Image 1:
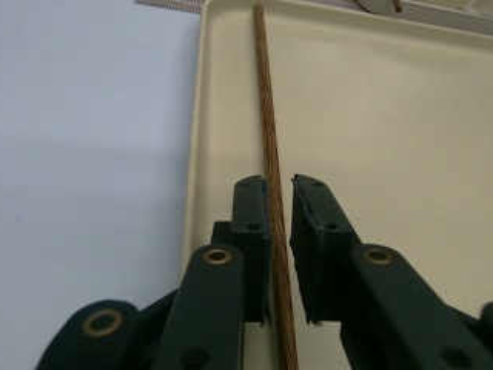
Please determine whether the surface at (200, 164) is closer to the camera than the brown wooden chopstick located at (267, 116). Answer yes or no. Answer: yes
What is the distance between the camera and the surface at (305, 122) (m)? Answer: 0.178 m
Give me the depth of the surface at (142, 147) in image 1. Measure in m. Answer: 0.147 m
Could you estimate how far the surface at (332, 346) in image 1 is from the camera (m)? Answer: 0.110 m
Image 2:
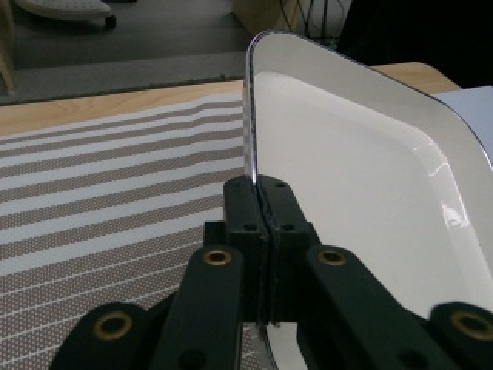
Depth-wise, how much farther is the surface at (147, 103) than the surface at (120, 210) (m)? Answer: 0.107 m
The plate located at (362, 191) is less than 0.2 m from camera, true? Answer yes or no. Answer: yes
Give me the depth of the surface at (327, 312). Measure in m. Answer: 0.062 m
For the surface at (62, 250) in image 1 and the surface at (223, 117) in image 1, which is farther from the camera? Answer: the surface at (223, 117) in image 1
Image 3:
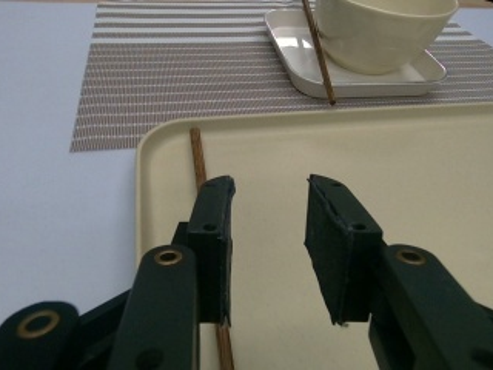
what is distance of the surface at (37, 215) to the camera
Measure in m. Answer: 0.183 m
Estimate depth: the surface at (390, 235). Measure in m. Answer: 0.199 m
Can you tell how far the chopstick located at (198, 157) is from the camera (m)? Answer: 0.218 m
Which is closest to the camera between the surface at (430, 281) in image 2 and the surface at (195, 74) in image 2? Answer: the surface at (430, 281) in image 2
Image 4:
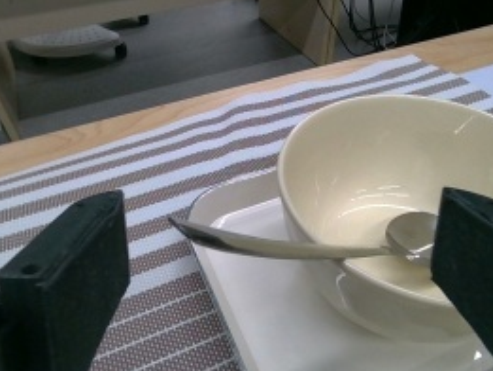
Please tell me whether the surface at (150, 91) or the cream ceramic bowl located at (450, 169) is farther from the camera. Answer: the surface at (150, 91)
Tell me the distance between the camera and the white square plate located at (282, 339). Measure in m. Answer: 0.185 m
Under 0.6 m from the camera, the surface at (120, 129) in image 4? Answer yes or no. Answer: yes
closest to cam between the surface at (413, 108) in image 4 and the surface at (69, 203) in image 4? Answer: the surface at (413, 108) in image 4
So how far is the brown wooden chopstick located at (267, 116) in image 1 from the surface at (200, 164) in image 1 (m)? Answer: 0.048 m
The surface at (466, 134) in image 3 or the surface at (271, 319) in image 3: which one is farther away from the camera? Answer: the surface at (466, 134) in image 3
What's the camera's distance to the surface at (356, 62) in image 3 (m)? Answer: 0.303 m
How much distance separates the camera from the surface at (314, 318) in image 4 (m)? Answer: 0.192 m
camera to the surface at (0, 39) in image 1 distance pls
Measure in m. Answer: 0.174 m
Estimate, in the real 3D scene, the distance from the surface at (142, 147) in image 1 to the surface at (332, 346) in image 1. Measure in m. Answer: 0.108 m
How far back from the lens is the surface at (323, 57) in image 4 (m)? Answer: 1.617 m
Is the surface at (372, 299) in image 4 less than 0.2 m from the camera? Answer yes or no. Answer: yes
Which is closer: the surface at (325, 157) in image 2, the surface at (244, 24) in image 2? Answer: the surface at (325, 157) in image 2
